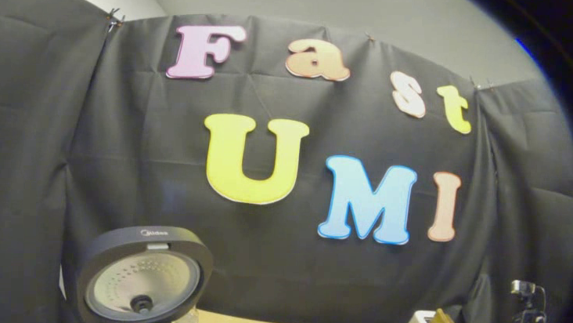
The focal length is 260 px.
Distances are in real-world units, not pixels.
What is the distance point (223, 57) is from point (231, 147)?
0.435 m

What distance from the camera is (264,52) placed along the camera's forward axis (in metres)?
0.941

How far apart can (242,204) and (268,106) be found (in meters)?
0.407

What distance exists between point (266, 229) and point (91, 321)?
2.043 ft

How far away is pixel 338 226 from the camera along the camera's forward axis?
838 millimetres

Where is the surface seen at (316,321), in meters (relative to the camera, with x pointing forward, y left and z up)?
(0.762, -0.159, -0.652)

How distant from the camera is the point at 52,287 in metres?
0.495

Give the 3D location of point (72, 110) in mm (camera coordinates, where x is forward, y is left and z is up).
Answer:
(716, 804, 297)

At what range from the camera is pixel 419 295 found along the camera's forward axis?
83.5cm

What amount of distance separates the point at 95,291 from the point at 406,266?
1022mm

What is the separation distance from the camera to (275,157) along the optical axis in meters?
0.848

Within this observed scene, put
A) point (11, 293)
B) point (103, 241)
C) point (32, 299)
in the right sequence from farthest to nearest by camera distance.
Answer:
point (32, 299) > point (11, 293) > point (103, 241)

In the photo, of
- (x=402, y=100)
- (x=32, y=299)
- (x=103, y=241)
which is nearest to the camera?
(x=103, y=241)

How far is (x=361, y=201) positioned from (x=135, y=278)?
75.9 cm

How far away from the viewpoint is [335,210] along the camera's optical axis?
2.776ft

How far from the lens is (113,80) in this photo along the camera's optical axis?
2.687 ft

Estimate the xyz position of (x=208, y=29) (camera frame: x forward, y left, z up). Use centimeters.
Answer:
(93.9, 27.5, 68.8)

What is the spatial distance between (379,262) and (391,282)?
0.412 ft

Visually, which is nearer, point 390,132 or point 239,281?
point 239,281

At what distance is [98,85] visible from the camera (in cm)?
79.4

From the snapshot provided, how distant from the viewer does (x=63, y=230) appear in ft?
2.058

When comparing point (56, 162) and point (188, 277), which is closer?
point (188, 277)

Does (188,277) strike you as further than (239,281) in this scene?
No
